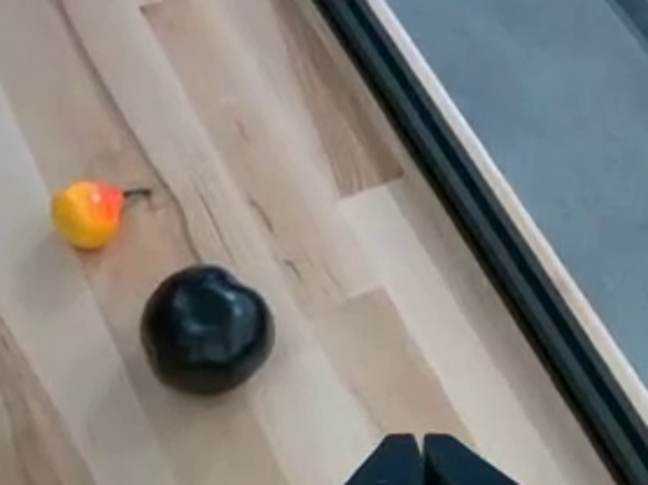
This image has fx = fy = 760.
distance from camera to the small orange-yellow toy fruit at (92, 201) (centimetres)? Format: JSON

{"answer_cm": 35.5}

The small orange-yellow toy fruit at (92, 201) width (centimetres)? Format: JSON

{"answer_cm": 3.1}

